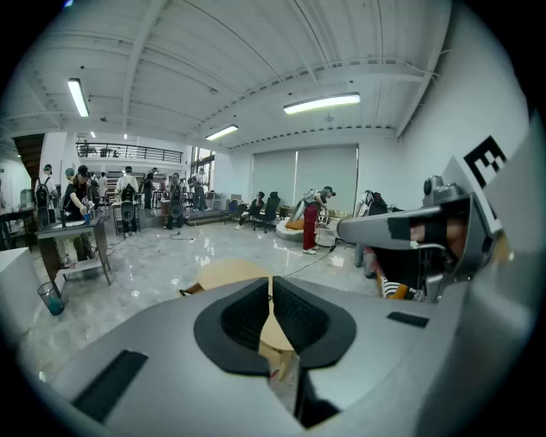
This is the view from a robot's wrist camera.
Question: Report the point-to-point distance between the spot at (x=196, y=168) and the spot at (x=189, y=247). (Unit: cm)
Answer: 524 cm.

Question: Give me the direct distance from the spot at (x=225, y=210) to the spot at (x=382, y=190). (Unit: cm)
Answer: 484 cm.

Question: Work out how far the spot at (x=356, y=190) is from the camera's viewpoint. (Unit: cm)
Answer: 299 cm.

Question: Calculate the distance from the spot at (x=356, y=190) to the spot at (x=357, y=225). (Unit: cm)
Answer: 360 cm.

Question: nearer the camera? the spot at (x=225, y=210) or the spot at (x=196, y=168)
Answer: The spot at (x=225, y=210).

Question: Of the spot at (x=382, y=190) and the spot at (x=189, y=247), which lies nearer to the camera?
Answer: The spot at (x=189, y=247).

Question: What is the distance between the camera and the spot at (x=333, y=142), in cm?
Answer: 299 cm.

